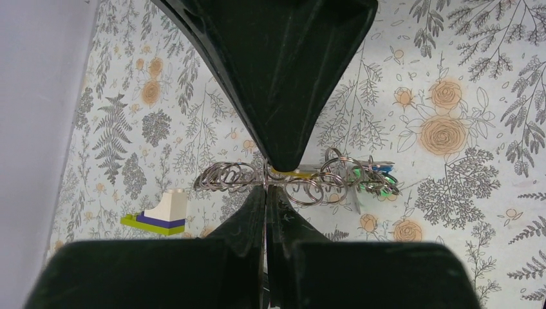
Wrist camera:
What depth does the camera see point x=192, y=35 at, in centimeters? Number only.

10.4

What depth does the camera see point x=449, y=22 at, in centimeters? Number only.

27.9

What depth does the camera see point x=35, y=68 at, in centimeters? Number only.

47.6

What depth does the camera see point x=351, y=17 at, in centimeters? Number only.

10.6

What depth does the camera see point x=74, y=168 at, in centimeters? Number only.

51.5

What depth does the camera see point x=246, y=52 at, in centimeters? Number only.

10.0

